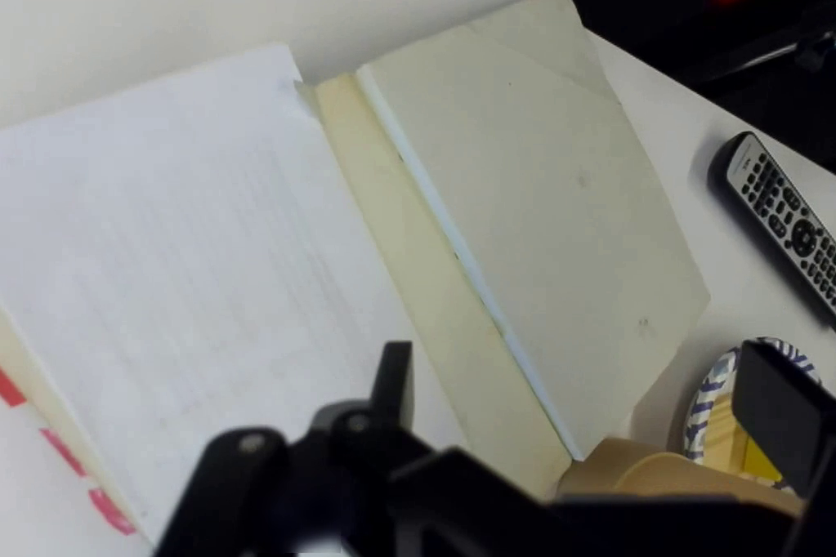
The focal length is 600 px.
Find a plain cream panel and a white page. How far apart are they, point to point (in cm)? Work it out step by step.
Plain cream panel: at (553, 221), depth ≈ 33.1 cm
White page: at (177, 285), depth ≈ 24.1 cm
Offset across the image ≈ 16.9 cm
Depth offset = 33.1 − 24.1 = 9.0 cm
Straight-line distance = √(offset across the image² + depth offset²) = √(16.9² + 9.0²) = 19.1 cm
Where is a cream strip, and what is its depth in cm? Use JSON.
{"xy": [421, 269], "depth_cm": 29.5}
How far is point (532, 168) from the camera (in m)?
0.324
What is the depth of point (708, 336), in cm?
45.1
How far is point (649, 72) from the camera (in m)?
0.416
